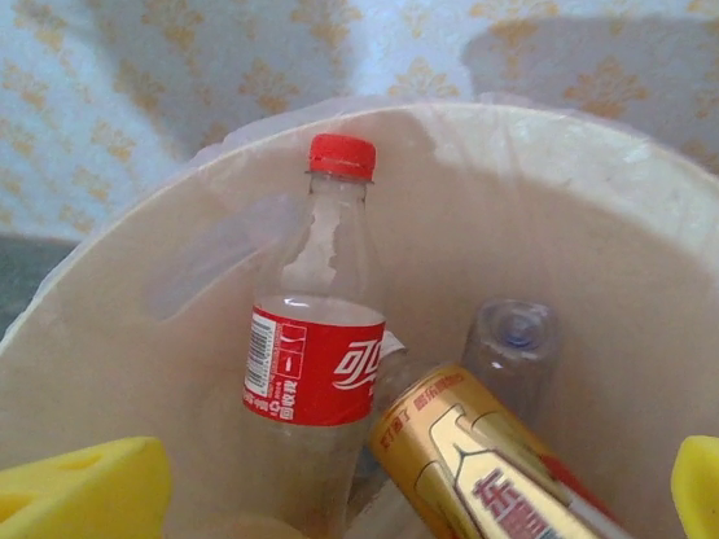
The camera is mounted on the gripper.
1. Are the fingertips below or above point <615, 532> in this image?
Above.
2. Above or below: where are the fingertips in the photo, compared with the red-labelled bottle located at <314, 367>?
Below.
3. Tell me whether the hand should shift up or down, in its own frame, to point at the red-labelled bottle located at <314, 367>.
Down.
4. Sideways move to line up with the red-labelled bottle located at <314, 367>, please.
Left 4 cm.
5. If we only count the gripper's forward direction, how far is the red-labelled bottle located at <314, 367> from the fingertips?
10 cm.
